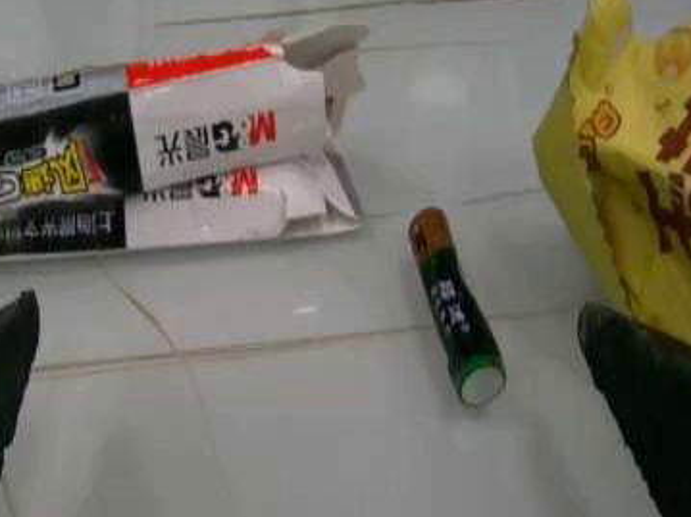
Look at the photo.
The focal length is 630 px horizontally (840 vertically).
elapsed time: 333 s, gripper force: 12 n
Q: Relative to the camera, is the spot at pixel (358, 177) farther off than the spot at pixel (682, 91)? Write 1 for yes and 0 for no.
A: 1
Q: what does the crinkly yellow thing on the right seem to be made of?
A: thin plastic
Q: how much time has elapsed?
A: the elapsed time is 333 s.
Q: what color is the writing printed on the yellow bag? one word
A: brown
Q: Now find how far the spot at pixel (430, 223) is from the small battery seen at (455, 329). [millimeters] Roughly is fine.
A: Approximately 28 millimetres
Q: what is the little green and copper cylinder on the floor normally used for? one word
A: power
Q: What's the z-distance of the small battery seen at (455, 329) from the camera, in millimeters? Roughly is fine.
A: Approximately 136 millimetres
